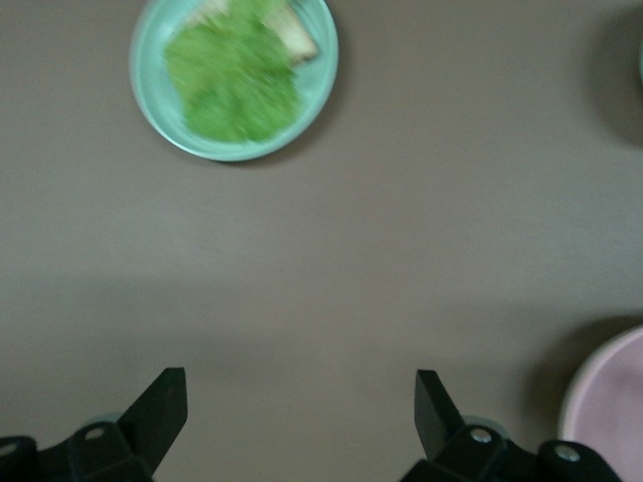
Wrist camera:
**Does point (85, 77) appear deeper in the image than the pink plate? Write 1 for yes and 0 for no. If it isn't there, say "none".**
1

